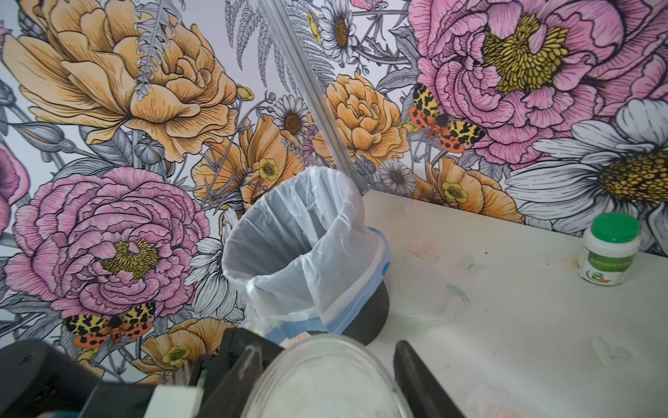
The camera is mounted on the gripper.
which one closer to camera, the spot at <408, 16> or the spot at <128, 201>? the spot at <408, 16>
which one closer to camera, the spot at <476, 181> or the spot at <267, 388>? the spot at <267, 388>
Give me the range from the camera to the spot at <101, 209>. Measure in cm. about 47.9 cm
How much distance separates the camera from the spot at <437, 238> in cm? about 53.9 cm
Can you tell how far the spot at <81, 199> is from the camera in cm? about 45.9 cm
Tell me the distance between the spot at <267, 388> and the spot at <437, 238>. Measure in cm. about 53.0 cm
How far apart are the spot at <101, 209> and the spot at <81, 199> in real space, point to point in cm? about 3.3 cm
